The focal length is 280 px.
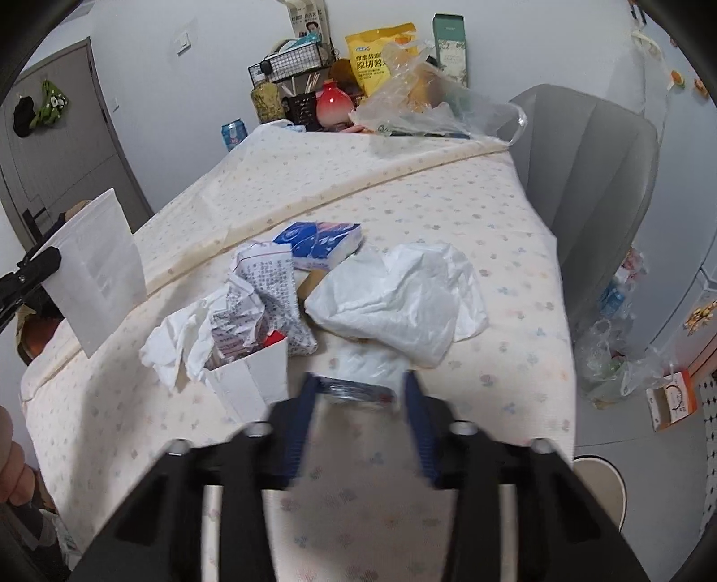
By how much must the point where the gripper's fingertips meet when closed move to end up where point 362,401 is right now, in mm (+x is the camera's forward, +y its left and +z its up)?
(3, -1, -11)

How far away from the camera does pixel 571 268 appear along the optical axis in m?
0.465

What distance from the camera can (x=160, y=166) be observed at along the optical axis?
110.8 centimetres

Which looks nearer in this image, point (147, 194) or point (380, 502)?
point (380, 502)

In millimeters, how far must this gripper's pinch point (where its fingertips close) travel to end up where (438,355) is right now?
45

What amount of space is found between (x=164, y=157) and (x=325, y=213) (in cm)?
147.7

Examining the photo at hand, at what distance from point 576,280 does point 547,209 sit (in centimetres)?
20.2

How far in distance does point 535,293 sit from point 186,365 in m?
0.255

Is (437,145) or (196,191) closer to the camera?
(437,145)

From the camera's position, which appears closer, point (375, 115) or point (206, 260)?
point (206, 260)

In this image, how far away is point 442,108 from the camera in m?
0.400

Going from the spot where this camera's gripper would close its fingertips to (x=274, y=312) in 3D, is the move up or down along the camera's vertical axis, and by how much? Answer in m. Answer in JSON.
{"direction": "up", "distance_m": 0.034}

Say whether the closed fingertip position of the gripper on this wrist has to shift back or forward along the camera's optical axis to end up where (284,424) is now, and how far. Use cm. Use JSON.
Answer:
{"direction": "back", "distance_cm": 4.6}

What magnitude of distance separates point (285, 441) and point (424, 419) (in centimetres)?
4.6

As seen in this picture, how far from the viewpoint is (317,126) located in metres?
0.679

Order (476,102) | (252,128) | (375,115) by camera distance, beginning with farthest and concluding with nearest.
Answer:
(252,128) > (476,102) > (375,115)

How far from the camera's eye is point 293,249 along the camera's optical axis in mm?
213

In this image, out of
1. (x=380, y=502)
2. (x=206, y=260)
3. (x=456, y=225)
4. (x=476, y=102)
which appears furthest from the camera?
(x=476, y=102)

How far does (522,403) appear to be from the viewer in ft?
0.403

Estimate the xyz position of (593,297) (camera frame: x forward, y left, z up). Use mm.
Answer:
(383, -447, 19)

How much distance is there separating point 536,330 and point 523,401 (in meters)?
0.051

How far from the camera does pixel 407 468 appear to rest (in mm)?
114

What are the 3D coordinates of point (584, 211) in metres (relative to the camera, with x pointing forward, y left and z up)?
(0.406, -0.475, 0.200)

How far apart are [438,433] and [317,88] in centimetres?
90.4

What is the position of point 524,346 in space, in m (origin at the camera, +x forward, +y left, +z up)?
(0.144, -0.101, -0.024)

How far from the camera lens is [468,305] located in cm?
15.0

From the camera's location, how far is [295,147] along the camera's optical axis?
0.426m
